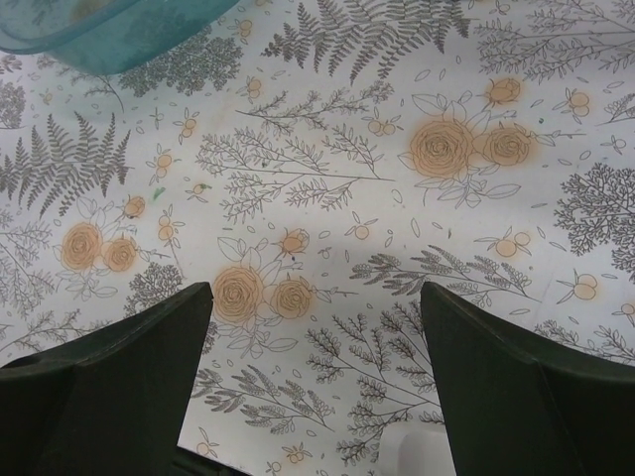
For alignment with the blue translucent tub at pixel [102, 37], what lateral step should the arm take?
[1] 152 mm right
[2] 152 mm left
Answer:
[2]
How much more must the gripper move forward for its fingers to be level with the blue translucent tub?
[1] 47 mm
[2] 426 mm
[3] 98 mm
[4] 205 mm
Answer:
[4]
